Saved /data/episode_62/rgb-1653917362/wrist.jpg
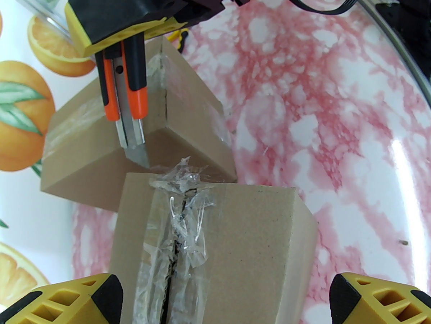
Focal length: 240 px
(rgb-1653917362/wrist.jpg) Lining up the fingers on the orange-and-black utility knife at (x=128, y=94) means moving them five centimetres left and six centimetres up.
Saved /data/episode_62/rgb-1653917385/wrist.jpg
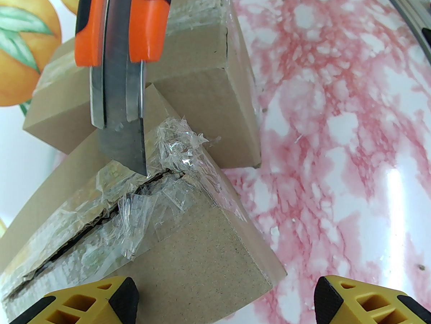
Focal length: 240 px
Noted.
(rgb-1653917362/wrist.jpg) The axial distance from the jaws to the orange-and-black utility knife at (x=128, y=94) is eight centimetres.
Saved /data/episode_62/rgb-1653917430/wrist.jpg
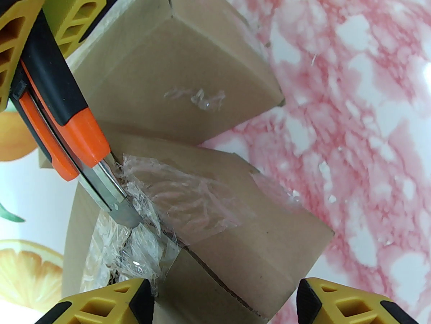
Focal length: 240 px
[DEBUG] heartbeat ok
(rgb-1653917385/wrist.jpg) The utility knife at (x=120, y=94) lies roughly eight centimetres from the fingertips.
